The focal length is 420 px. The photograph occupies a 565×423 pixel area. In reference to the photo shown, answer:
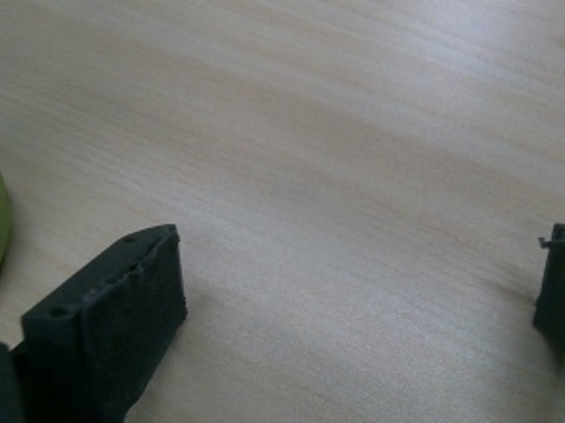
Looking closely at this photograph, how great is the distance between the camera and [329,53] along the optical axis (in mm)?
143

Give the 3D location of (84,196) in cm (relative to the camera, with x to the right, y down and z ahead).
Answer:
(-5.5, -0.4, 12.3)

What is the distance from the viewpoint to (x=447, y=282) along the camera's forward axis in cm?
10.2

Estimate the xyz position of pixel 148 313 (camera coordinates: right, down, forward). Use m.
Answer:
(-0.023, 0.018, 0.074)

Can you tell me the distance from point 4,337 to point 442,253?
10.8 cm

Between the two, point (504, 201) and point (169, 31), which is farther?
point (169, 31)

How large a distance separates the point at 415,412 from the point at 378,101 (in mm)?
89

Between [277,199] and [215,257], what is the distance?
23mm

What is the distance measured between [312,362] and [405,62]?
10.1 cm

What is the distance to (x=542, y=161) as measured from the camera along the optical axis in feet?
0.379

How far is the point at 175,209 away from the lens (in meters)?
0.118

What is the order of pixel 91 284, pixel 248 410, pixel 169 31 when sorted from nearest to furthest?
pixel 91 284 < pixel 248 410 < pixel 169 31

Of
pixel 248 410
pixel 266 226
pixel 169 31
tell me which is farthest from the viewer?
pixel 169 31

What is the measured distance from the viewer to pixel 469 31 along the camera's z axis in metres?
0.143

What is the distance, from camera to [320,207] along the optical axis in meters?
0.115

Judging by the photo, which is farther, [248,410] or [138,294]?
[248,410]

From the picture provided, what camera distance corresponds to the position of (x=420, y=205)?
0.368 ft

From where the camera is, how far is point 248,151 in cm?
12.6

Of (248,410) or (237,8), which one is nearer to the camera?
(248,410)

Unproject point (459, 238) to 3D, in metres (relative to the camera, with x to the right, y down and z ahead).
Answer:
(0.047, 0.007, 0.107)

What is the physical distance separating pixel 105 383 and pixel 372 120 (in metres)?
0.099

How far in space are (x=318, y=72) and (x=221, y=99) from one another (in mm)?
33

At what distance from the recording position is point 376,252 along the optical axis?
107mm
